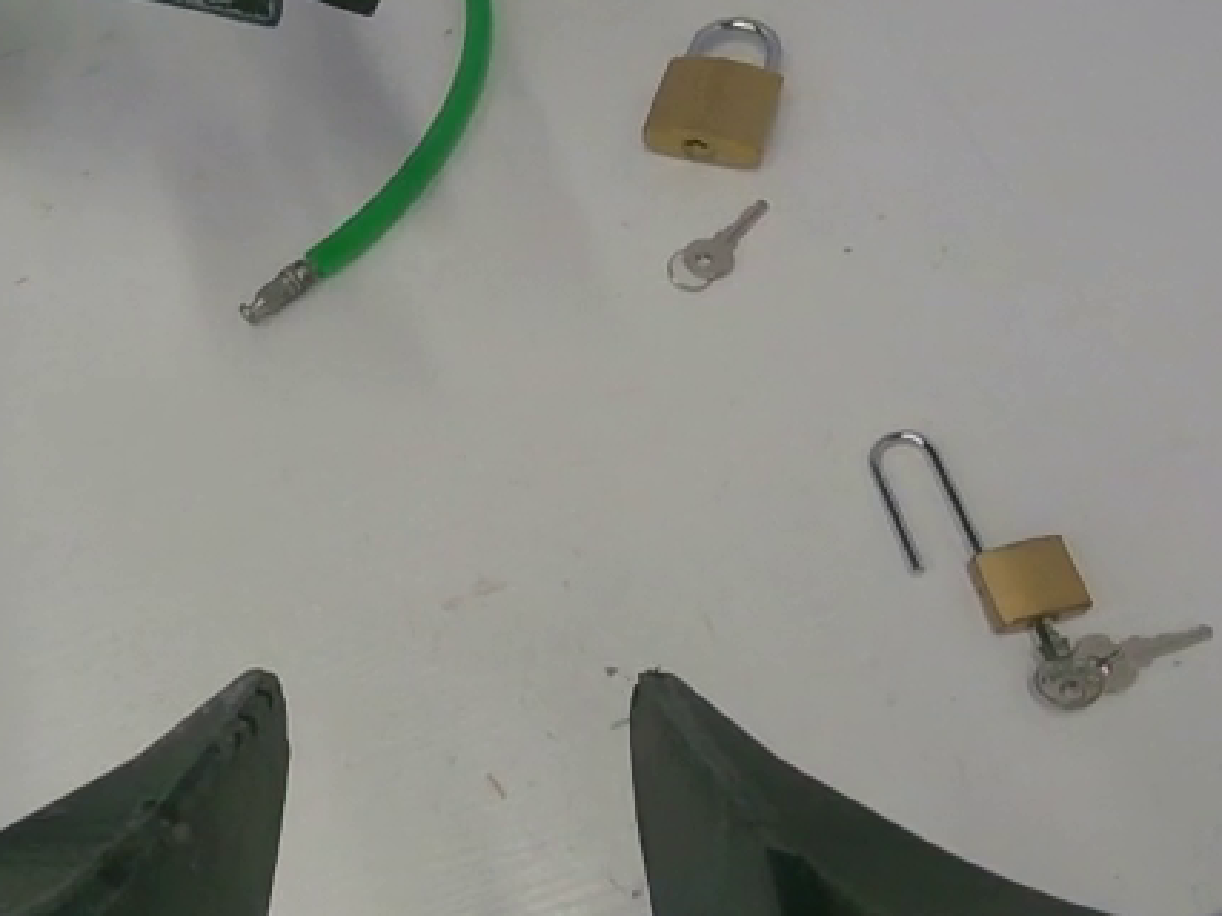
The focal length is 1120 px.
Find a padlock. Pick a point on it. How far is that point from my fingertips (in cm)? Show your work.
Where the fingertips would meet: pixel (459, 698), depth ≈ 14.9 cm
Padlock: pixel (716, 101), depth ≈ 44.0 cm
Ahead = object depth - fingertip depth = 44.0 - 14.9 = 29.1 cm
Right of the fingertips ≈ 9.9 cm
Down from the fingertips ≈ -20.2 cm
Total distance = √(ahead² + right² + down²) = √(29.1² + 9.9² + (-20.2)²) = 36.8 cm
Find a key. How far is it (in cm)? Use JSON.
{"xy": [705, 259], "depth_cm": 43.2}
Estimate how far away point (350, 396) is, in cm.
43.0
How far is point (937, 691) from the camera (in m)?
0.36
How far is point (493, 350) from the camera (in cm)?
42.9
